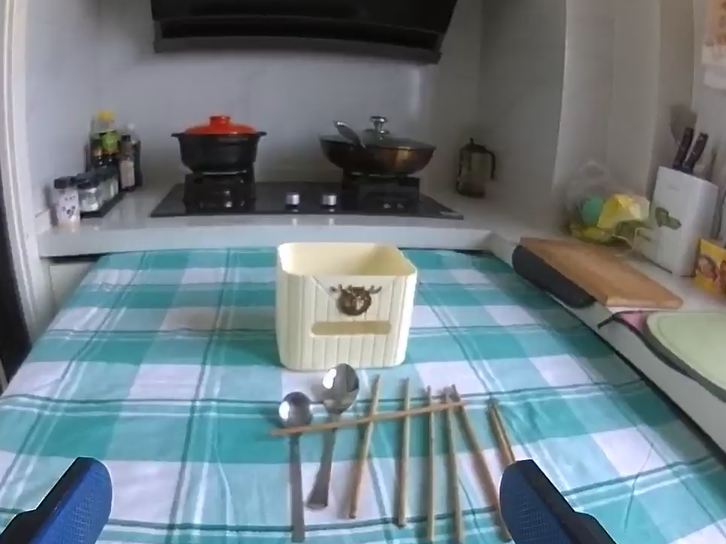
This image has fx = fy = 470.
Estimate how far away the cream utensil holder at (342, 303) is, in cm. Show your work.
Actual span: about 16.3 cm
Opposite edges: (275, 306), (412, 306)
Span in the image = 412 - 275 = 137 px
Distance = focal length * actual span / span in the image = 470 * 16.3 / 137 = 55.9 cm
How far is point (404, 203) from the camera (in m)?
1.183
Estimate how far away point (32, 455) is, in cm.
40.5
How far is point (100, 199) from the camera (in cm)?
104.4
